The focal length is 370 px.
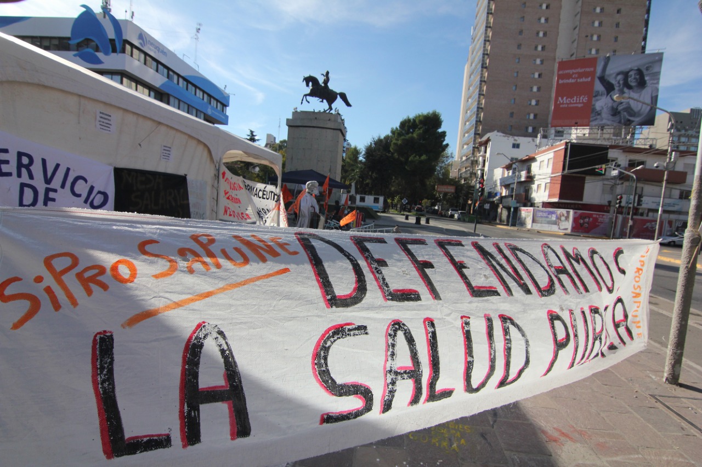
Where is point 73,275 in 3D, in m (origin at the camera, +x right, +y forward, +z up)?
(-1.12, 1.49, -0.17)

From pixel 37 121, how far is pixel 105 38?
4042 centimetres

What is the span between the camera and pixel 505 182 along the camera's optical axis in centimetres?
4872

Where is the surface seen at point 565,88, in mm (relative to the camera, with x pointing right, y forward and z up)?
(21401, 36719, 14468)

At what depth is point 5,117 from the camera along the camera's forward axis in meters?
2.86

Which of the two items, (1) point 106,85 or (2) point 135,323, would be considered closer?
(2) point 135,323

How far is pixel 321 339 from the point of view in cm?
186

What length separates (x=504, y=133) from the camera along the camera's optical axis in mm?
61969

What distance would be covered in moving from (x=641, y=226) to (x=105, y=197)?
40.4 m

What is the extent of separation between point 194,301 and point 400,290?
43.6 inches

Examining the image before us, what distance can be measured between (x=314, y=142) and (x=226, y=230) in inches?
782

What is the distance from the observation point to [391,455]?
2.33 meters

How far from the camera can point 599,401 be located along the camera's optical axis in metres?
3.13

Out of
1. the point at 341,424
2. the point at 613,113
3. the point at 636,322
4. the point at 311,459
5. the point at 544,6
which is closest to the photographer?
the point at 341,424

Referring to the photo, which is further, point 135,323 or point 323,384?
point 323,384

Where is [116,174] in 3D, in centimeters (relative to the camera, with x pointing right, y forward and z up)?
(-252, 395, 64)

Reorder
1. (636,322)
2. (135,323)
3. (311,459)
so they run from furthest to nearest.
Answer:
(636,322) → (311,459) → (135,323)

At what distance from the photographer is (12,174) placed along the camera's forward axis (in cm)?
283

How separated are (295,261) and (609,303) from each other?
293 cm

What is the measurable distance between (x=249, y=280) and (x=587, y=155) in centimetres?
4197

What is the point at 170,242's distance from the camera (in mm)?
1724

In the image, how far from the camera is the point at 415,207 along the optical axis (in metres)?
58.6

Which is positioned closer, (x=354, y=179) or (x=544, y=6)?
(x=354, y=179)
